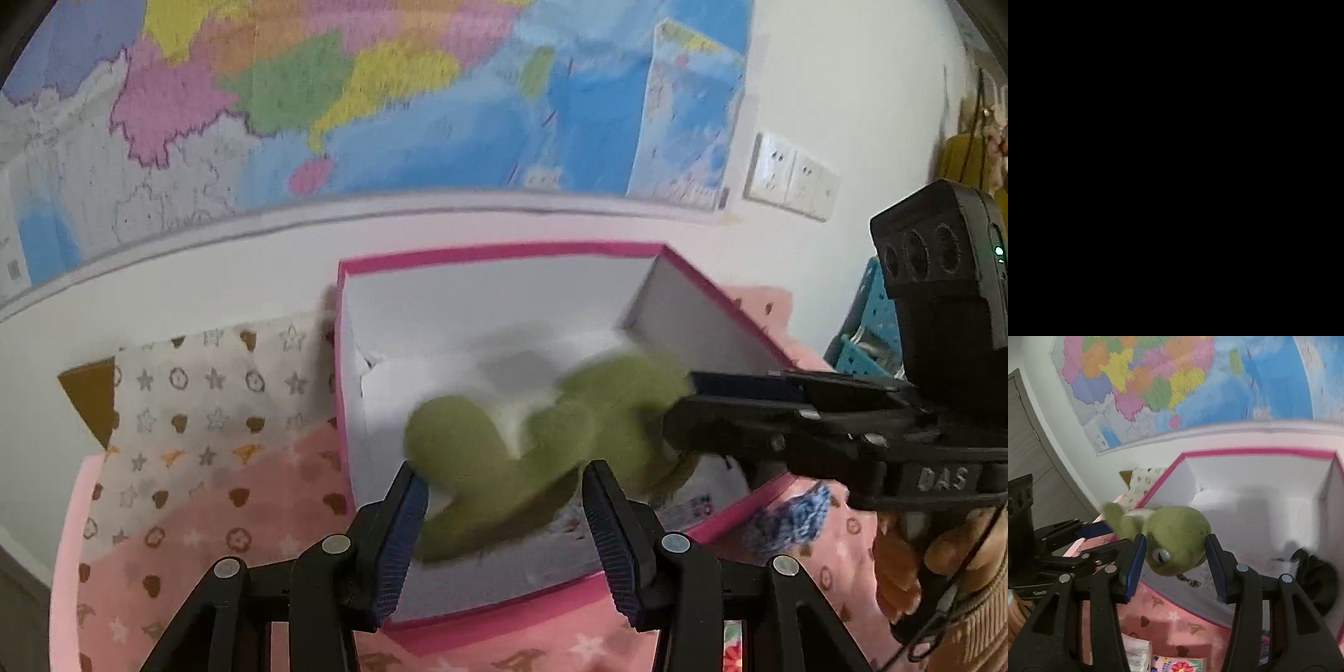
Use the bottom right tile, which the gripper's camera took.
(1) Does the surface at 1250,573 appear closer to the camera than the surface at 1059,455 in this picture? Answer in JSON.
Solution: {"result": true}
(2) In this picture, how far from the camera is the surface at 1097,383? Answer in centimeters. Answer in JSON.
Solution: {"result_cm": 33.2}
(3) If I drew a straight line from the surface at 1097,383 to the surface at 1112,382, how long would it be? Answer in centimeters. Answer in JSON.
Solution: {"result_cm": 8.7}
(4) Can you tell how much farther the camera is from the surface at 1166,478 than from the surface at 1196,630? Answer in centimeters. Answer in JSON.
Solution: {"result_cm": 12.3}
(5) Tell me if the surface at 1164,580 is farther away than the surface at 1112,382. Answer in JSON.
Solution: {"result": false}
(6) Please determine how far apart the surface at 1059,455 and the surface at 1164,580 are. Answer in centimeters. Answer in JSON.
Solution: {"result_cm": 139.3}
